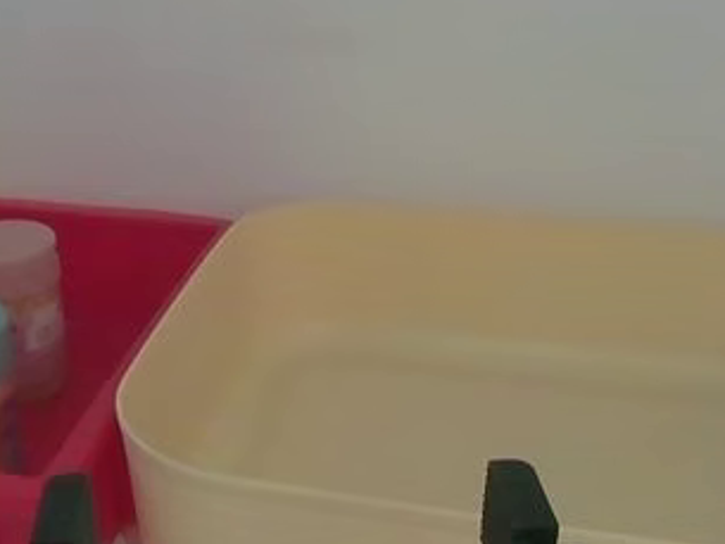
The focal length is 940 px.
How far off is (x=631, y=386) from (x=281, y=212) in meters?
0.185

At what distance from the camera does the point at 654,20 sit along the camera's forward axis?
17.22 inches

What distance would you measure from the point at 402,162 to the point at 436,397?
119 millimetres

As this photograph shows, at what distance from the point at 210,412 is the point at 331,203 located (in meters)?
0.124

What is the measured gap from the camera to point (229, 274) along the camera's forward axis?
439 millimetres

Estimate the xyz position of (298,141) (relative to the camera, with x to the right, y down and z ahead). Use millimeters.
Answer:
(-34, -67, 480)

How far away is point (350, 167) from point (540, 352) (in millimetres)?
132

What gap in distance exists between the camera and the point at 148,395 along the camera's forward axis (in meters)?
0.334

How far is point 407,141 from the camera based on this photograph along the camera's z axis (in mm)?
472

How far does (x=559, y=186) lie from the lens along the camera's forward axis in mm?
483

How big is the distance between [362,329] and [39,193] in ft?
0.667

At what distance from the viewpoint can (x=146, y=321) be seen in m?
0.490

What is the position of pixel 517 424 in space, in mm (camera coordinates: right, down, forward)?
(68, 68, 430)

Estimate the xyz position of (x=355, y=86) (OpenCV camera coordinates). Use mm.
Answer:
(-4, -90, 461)

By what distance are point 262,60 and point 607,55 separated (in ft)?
0.529

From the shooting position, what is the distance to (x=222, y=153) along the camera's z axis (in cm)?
49.2

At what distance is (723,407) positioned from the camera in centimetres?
43.7

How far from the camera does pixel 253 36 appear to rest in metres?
0.457
